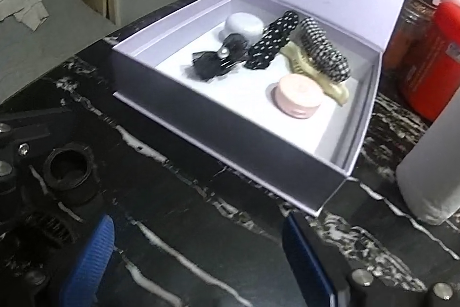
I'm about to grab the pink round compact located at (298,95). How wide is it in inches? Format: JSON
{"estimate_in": 1.9}

